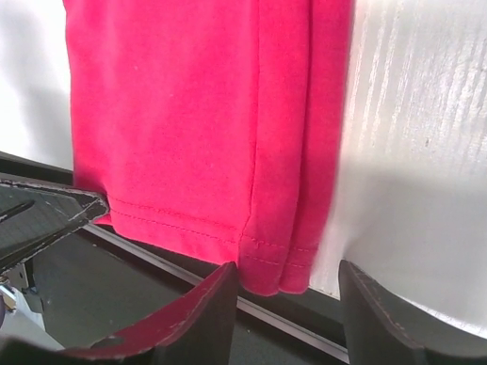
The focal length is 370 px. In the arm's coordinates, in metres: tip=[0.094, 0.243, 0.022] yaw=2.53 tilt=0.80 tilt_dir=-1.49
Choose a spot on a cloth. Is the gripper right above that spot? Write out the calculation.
Cloth: at (207, 99)
Where the gripper would land: (289, 263)
Error right in the picture ~ -0.045 m
Error up in the picture ~ 0.064 m
Picture right, in the arm's axes = (cos(yaw), sin(yaw)) = (cos(2.53), sin(2.53)) = (-0.819, 0.574)
Picture up, in the arm's axes = (-sin(yaw), cos(yaw)) = (-0.574, -0.819)
Move = error right * picture right + error up * picture up = -0.045 * (-0.819, 0.574) + 0.064 * (-0.574, -0.819) = (0.000, -0.078) m
Goal = tip + move = (0.094, 0.243) + (0.000, -0.078) = (0.094, 0.165) m
Distance to move = sqrt(0.000**2 + (-0.078)**2) = 0.078 m
Lined up (within 0.02 m)? 0.078 >= 0.02, so no
